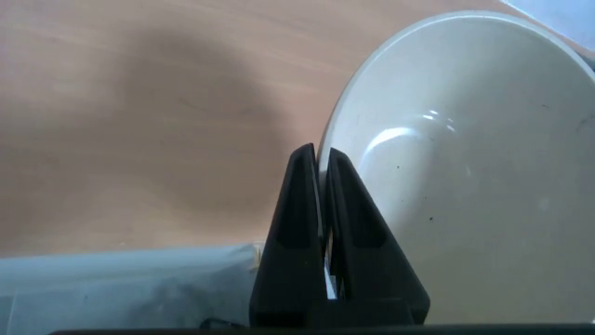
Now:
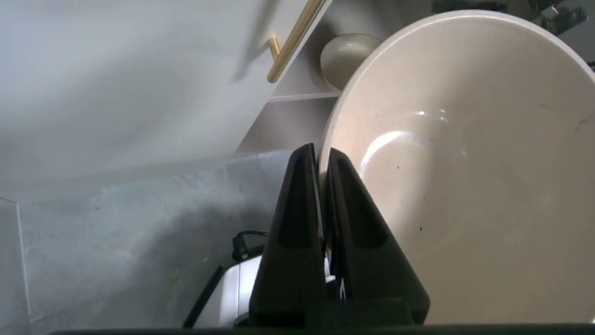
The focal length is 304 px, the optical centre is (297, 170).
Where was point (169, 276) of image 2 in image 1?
out of view
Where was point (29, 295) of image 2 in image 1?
out of view
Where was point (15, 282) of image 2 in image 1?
out of view
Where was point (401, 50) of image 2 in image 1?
moved
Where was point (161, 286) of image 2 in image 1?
out of view
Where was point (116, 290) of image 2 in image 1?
out of view
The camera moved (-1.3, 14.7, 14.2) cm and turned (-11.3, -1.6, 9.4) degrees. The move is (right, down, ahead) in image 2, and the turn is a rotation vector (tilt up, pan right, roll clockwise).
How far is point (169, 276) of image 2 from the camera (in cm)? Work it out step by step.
Match in image 1: out of view, so can't triangulate
Depth: about 70.9 cm
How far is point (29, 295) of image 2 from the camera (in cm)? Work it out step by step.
Match in image 1: out of view, so can't triangulate
Depth: about 58.8 cm
